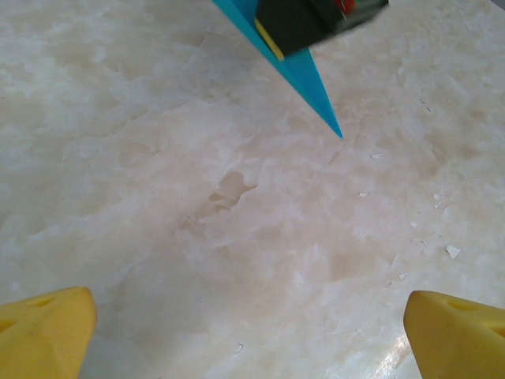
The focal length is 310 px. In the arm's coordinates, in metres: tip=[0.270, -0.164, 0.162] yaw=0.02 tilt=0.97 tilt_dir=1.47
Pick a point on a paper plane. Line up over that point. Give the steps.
Paper plane: pixel (312, 87)
Where the gripper would land: (211, 339)
Gap right in the picture ~ 0.057 m
Gap up in the picture ~ 0.166 m
Picture right, in the arm's axes = (cos(yaw), sin(yaw)) = (cos(0.02), sin(0.02)) = (1.000, 0.020)
Picture up, in the arm's axes = (-sin(yaw), cos(yaw)) = (-0.020, 1.000)
Move = gap right * picture right + gap up * picture up = 0.057 * (1.000, 0.020) + 0.166 * (-0.020, 1.000) = (0.054, 0.167) m
New position = tip + move = (0.270, -0.164) + (0.054, 0.167) = (0.324, 0.003) m
Distance to move = sqrt(0.054**2 + 0.167**2) = 0.176 m
Lined up before moving (within 0.02 m)? 0.176 >= 0.02, so no
